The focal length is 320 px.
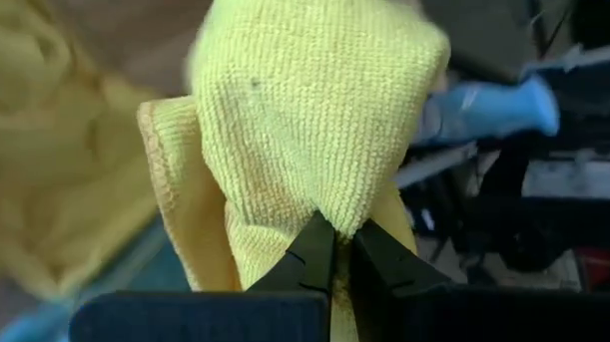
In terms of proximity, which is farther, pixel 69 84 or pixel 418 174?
pixel 418 174

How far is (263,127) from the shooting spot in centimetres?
9.7

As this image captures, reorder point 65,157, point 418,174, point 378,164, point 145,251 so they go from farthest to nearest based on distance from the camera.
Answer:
point 418,174
point 145,251
point 65,157
point 378,164

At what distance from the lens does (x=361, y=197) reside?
0.296ft

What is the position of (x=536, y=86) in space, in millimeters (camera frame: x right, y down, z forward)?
(223, -82, 306)

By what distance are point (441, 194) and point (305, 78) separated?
23.59 inches

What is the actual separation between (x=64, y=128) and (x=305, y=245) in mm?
271

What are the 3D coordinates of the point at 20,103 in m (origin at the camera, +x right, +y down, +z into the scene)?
(-0.214, -0.051, 0.245)

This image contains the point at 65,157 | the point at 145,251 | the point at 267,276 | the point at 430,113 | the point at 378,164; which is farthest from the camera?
the point at 430,113

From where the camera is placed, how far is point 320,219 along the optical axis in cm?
9.4

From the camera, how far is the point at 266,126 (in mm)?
96

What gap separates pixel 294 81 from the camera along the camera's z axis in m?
0.091

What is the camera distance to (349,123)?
0.088 meters

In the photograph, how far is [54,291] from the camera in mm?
255

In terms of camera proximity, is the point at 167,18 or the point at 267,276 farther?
the point at 167,18

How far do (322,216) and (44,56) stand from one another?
28.0 cm

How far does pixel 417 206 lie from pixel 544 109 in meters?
0.380

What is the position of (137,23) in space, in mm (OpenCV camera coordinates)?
(-152, -134, 294)

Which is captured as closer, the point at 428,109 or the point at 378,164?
the point at 378,164

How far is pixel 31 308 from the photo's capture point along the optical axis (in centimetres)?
24.9

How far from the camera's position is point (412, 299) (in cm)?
5.0

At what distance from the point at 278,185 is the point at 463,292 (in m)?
0.070
